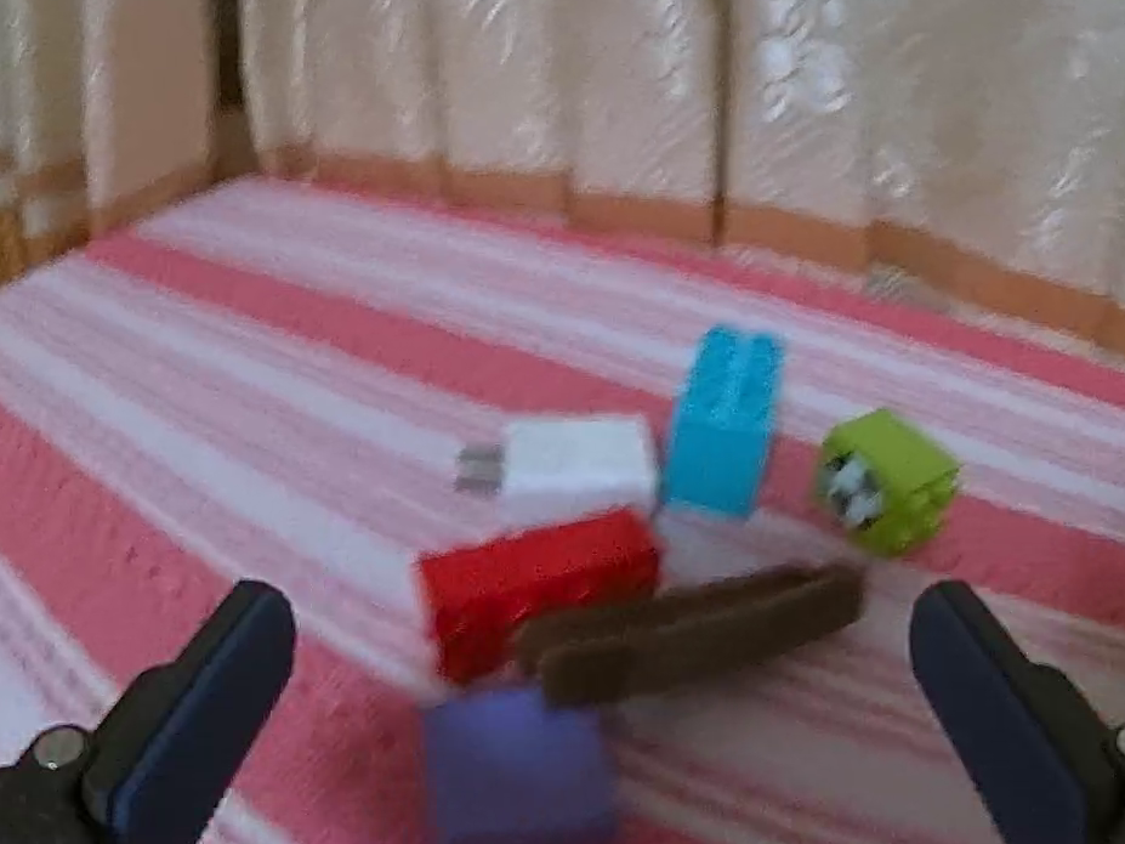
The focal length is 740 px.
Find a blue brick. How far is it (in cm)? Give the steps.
Position in the image: (725, 419)
Opposite edges: (673, 411), (774, 431)
Size in pixels = √((774 − 673)² + (431 − 411)²) = 103 px
Actual size ≈ 3.3 cm
Depth = focal length × actual size / size in pixels = 740 × 3.3 / 103 = 23.7 cm
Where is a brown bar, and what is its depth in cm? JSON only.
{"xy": [694, 632], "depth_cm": 16.6}
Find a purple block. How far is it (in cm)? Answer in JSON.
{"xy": [518, 777], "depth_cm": 14.1}
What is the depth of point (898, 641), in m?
0.201
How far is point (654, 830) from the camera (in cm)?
14.9
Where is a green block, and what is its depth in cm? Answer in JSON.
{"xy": [887, 480], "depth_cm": 22.3}
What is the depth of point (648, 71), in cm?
40.1
